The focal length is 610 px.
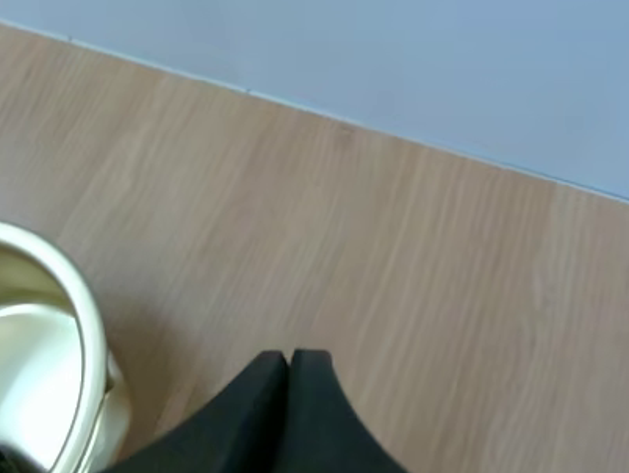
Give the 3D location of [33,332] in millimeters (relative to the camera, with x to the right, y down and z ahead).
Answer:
(-149, 51, 337)

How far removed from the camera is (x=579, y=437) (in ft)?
0.961

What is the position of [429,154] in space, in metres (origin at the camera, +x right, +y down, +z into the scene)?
(0.071, -0.050, 0.366)

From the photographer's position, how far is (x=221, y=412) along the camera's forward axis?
89mm

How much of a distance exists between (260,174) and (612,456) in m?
0.245

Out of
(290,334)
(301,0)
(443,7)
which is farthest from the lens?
(290,334)

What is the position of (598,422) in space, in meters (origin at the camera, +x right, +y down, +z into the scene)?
(0.141, 0.093, 0.295)

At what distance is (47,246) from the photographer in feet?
0.931

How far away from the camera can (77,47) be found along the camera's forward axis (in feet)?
1.412

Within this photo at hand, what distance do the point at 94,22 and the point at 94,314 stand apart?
0.730 ft

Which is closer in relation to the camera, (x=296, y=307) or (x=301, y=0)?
(x=301, y=0)

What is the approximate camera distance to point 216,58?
38.0 centimetres

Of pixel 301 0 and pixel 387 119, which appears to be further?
pixel 387 119

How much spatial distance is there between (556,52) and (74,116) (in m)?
0.303

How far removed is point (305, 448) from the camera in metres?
0.079

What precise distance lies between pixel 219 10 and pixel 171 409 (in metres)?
0.214

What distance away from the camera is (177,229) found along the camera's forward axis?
365 millimetres

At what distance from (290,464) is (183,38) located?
1.126ft

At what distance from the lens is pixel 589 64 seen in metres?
0.255

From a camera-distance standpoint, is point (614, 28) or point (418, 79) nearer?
point (614, 28)

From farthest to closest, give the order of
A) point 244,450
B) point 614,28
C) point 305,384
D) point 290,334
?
1. point 290,334
2. point 614,28
3. point 305,384
4. point 244,450

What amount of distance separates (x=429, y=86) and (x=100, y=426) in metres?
0.224

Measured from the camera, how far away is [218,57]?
379 mm
